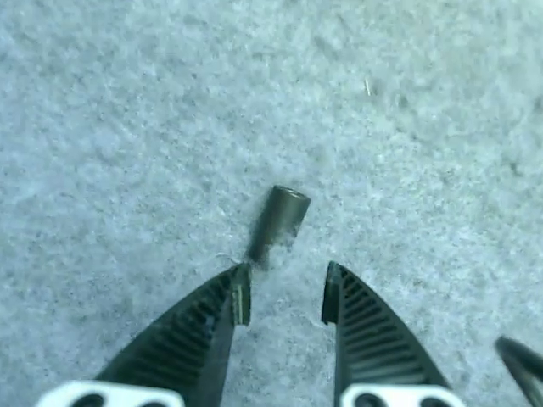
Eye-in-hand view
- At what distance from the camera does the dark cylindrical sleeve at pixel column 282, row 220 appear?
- approx. 16.7 cm
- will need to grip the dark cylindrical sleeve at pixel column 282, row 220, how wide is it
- approx. 1.9 cm
